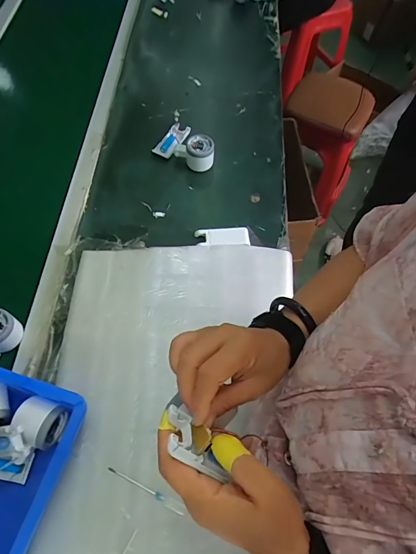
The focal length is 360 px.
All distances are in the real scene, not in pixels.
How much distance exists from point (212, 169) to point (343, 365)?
581mm

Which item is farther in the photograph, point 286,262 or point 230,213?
point 230,213

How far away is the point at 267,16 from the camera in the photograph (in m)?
1.001

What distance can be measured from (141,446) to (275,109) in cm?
83.8

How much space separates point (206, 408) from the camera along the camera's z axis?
286 mm

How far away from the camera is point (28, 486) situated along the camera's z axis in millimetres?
483

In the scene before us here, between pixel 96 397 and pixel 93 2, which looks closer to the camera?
pixel 96 397

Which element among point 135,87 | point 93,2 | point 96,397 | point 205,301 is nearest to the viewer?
point 96,397

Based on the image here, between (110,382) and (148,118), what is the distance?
0.603 meters

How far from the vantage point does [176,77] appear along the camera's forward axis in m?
0.907

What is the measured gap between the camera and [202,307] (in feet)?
2.056

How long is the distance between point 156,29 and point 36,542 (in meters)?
1.166

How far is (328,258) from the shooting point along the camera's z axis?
4.922 ft

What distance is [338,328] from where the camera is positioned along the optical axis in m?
0.295

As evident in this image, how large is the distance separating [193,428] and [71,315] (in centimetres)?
38.6

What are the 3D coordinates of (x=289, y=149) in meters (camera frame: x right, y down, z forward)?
(0.231, -0.361, 1.023)

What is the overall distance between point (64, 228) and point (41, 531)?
472mm

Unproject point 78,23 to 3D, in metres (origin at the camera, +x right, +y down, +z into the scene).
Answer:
(-0.454, -0.889, 1.264)

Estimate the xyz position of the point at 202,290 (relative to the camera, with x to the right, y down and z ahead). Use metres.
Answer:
(-0.010, 0.024, 0.643)

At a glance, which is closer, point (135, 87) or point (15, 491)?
point (15, 491)

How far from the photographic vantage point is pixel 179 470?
0.877ft

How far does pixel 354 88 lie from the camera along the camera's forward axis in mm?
1384

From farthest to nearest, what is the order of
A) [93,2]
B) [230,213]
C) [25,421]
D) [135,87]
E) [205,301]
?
1. [93,2]
2. [135,87]
3. [230,213]
4. [205,301]
5. [25,421]
